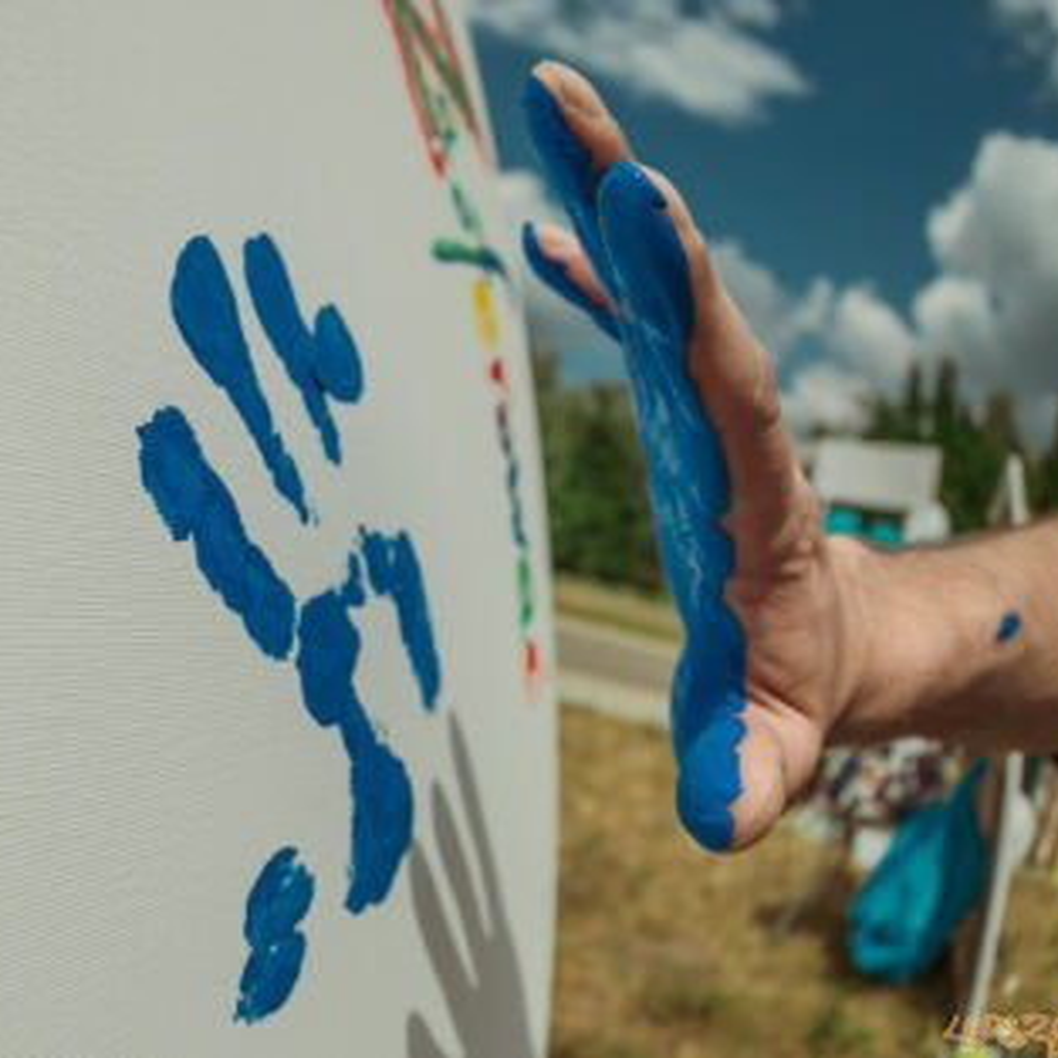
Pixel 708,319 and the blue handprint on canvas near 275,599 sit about 11.5 cm from each other.
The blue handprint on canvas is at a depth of 24.5 cm.
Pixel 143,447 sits 21.4 cm from the camera.
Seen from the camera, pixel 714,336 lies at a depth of 21.0 cm.
